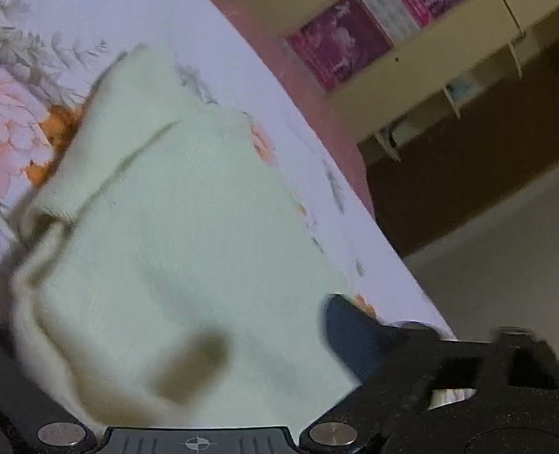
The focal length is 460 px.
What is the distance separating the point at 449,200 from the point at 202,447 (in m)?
3.476

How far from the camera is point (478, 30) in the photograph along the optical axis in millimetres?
2242

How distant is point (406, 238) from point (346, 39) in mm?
1675

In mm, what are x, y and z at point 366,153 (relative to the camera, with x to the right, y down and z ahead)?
(582, -471, 3024)

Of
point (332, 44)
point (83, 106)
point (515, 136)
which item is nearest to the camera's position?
point (83, 106)

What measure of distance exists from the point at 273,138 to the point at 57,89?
184mm

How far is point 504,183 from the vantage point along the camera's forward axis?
125.92 inches

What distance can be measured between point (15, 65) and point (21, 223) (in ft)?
0.223

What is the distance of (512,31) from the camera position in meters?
2.229

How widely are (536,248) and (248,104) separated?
3.100 metres

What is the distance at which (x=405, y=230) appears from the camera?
3427mm

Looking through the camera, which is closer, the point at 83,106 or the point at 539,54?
the point at 83,106

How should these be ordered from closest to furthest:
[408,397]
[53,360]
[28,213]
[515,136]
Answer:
1. [408,397]
2. [53,360]
3. [28,213]
4. [515,136]

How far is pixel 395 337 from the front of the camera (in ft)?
0.357

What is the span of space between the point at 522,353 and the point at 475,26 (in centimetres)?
262.8

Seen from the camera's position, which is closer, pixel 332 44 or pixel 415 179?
pixel 332 44

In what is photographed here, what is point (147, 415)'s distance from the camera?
0.391 ft

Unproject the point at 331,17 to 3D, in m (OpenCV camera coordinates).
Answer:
(0.304, -1.092, 2.277)

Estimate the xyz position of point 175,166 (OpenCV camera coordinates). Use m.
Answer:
(-0.043, -0.025, 0.187)

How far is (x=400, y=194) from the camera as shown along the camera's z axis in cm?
327.2

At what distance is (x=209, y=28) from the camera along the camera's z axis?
33.9cm

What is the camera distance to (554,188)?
3.063 meters

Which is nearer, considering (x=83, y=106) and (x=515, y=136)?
(x=83, y=106)
